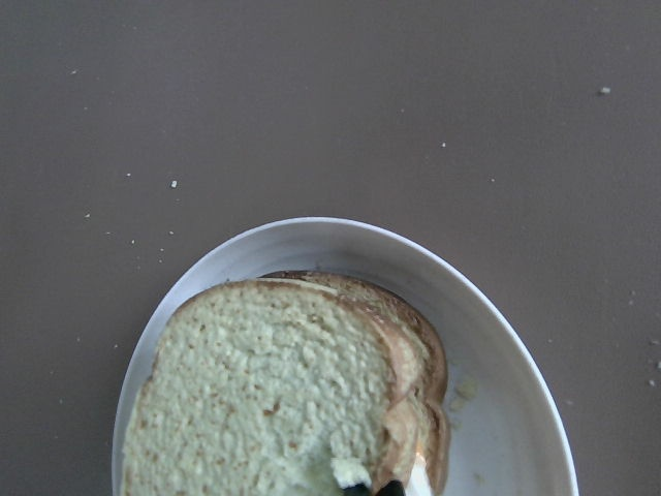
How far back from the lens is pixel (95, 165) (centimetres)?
32.8

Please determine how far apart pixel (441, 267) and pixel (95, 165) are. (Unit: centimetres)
25.2

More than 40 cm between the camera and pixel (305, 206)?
nope

